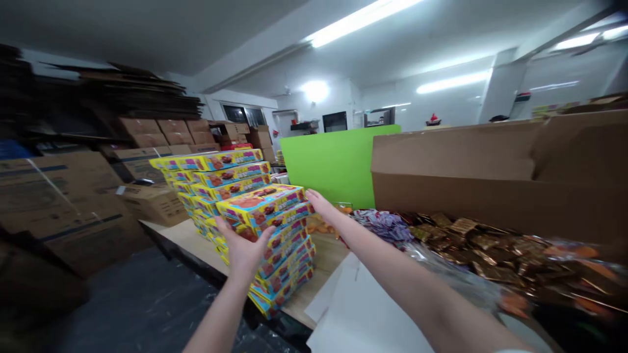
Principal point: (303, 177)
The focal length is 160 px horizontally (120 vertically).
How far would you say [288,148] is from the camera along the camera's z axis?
0.857 metres

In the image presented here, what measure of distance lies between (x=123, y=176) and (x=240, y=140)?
61.91 inches

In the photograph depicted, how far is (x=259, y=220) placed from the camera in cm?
33.5

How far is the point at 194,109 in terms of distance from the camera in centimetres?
220.3

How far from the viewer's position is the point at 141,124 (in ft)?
5.902

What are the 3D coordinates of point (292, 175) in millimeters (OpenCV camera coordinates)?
(-67, -16, 978)

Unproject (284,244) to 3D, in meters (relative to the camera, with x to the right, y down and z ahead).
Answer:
(-0.048, 0.233, 0.405)

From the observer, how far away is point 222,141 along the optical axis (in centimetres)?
250.9

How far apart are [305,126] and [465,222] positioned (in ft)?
13.649

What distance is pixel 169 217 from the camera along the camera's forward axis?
39.27 inches

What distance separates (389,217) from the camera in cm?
71.8

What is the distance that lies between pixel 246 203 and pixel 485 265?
2.407 feet

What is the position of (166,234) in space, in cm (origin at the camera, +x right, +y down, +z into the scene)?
(-83.0, 45.5, 94.3)

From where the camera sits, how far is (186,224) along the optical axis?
1.016 meters

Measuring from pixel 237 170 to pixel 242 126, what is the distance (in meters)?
2.460

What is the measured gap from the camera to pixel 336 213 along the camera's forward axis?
329 mm

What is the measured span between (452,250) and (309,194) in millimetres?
580

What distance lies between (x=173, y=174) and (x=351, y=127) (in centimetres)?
427.4
